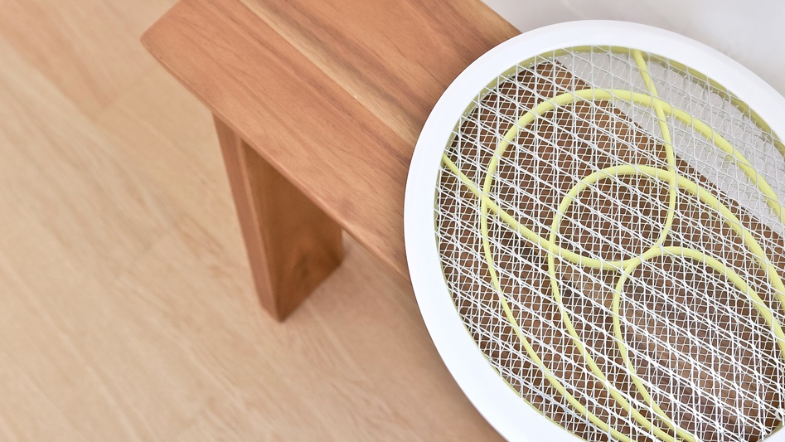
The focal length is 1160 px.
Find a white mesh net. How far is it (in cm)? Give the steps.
Position in the image: (638, 253)
Opposite edges: (489, 85), (783, 420)
Span in the image = √((783 − 489)² + (420 − 85)²) = 446 px
Actual span ≈ 20.6 cm
Depth = focal length × actual span ÷ span in the image = 1160 × 20.6 ÷ 446 = 53.6 cm
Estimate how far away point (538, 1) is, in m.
0.638
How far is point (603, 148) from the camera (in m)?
0.557
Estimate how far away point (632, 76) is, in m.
0.568
